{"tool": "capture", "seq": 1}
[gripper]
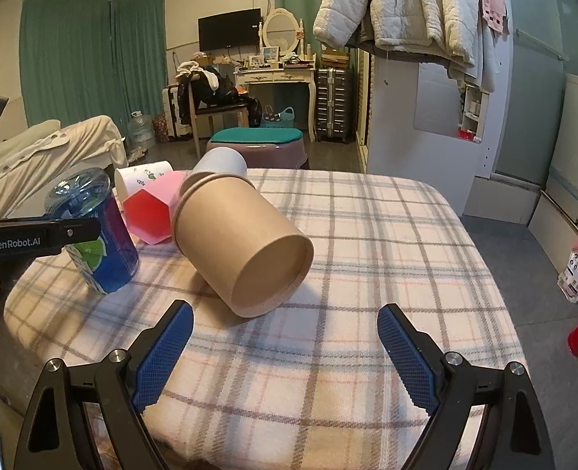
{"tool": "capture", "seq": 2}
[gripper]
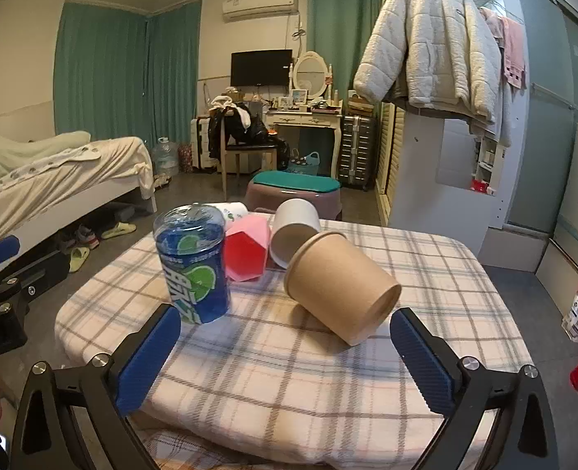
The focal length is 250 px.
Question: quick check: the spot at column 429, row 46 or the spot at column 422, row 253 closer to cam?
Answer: Comparing the spot at column 429, row 46 and the spot at column 422, row 253, the smaller distance from the camera belongs to the spot at column 422, row 253.

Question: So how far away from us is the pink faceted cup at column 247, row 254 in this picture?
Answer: In this image, the depth of the pink faceted cup at column 247, row 254 is roughly 30 cm.

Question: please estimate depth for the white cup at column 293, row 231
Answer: The camera sees the white cup at column 293, row 231 at a depth of 31 cm.

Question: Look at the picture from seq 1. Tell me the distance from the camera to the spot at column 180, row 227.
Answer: Looking through the camera, the spot at column 180, row 227 is about 18 cm away.

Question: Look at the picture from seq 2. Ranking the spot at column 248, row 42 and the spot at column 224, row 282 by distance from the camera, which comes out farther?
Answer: Comparing the spot at column 224, row 282 and the spot at column 248, row 42, the more distant object is the spot at column 248, row 42.

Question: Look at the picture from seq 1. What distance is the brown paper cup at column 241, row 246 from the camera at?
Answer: From the lens, the brown paper cup at column 241, row 246 is about 15 cm away.

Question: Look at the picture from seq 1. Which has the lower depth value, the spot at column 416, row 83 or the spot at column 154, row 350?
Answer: Measured from the camera, the closer of the spot at column 416, row 83 and the spot at column 154, row 350 is the spot at column 154, row 350.

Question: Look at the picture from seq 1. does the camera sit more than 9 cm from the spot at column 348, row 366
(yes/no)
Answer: yes

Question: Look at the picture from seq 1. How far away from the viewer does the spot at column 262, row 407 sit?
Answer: The distance between the lens and the spot at column 262, row 407 is 13 cm.

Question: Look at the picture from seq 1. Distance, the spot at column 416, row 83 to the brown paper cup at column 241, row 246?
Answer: Measured in 3D, the distance from the spot at column 416, row 83 to the brown paper cup at column 241, row 246 is 115 cm.

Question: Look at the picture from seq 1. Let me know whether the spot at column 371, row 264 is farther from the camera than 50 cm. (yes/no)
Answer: no

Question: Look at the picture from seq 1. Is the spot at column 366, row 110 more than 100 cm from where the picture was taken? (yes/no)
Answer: yes

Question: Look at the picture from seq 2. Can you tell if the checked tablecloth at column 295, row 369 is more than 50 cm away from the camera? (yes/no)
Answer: no

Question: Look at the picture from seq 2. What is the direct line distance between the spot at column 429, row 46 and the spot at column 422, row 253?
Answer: The spot at column 422, row 253 lies at a distance from the spot at column 429, row 46 of about 90 cm.

